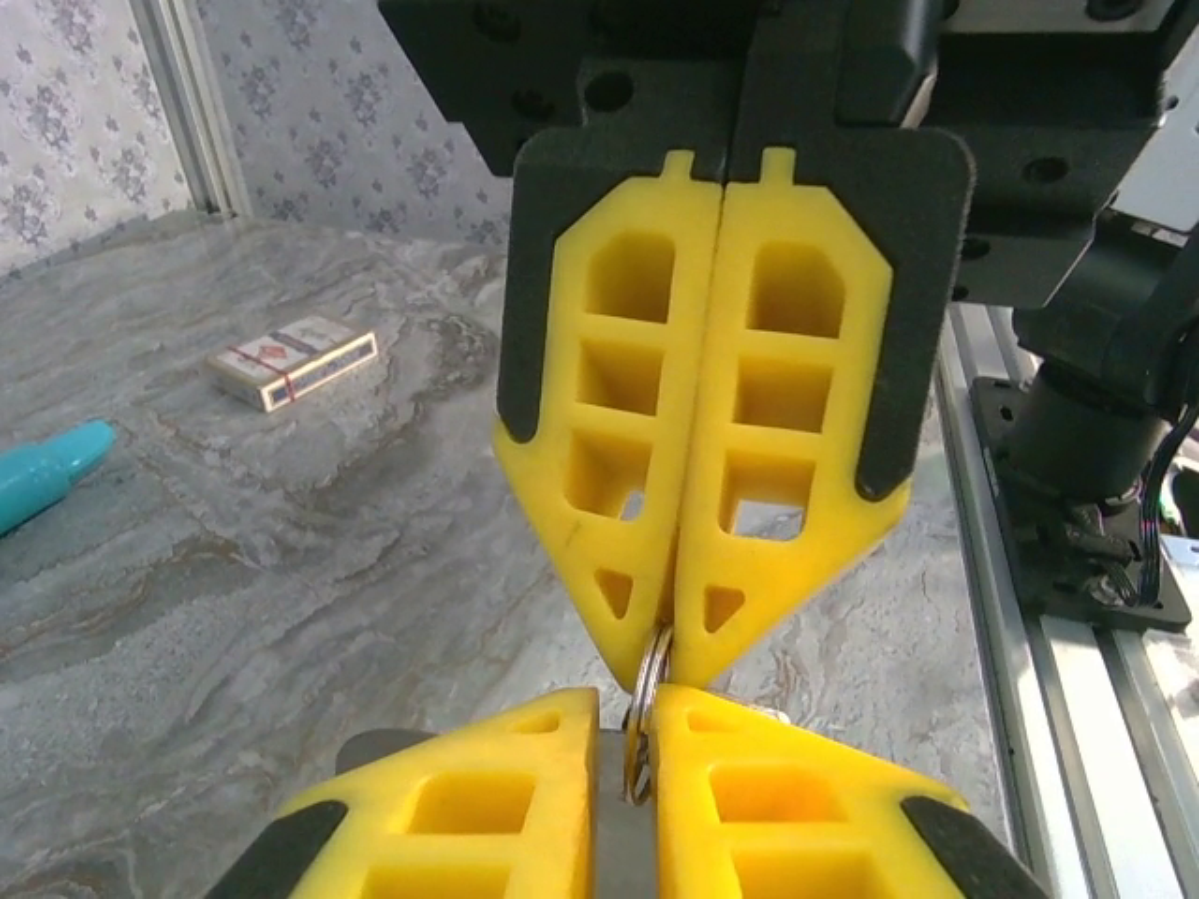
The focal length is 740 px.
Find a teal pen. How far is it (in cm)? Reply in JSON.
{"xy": [40, 472], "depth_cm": 35.7}
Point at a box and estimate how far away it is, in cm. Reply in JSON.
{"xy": [293, 360], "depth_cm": 45.6}
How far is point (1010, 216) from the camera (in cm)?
11.5
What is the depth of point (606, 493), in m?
0.104
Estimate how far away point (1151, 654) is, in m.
0.313
